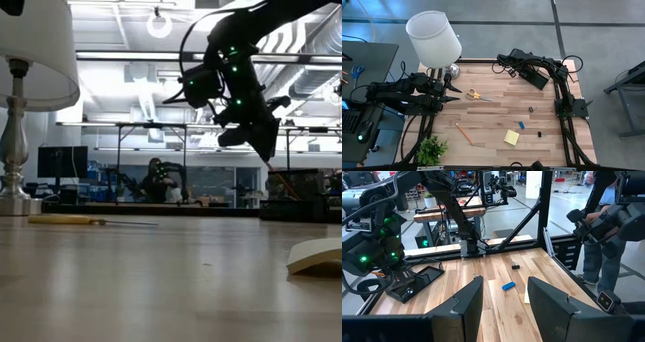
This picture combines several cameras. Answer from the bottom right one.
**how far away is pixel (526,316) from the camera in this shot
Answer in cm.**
Around 45.7 cm.

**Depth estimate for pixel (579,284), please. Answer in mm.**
The camera is 557 mm from pixel (579,284).

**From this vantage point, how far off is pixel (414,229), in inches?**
That's 150.7 in.

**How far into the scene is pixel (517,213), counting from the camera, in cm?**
Maybe 415.6 cm.

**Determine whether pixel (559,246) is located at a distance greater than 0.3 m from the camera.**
Yes

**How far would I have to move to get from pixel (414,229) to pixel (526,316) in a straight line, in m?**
Looks like 4.061 m.

